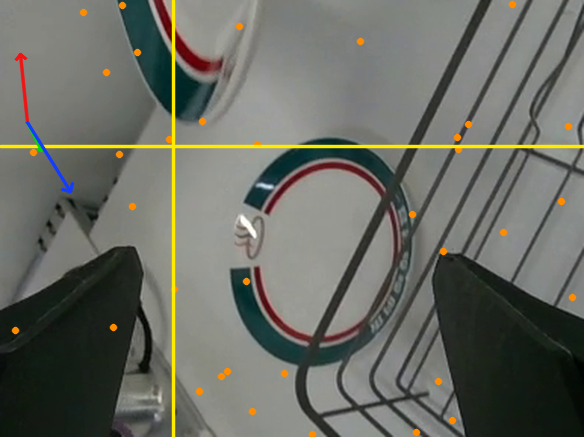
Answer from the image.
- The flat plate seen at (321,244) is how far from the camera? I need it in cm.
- 53.0 cm.
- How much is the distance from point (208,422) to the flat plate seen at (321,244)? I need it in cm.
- 21.3 cm.
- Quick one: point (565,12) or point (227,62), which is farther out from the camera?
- Point (565,12).
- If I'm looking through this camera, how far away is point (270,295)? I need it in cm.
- 55.9 cm.
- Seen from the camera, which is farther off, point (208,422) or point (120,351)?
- Point (208,422).
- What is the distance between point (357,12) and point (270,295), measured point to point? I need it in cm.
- 28.0 cm.
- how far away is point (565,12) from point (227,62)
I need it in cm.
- 30.6 cm.
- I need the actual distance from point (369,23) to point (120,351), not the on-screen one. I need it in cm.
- 47.1 cm.
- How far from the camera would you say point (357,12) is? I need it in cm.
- 55.6 cm.
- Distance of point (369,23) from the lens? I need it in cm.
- 54.3 cm.
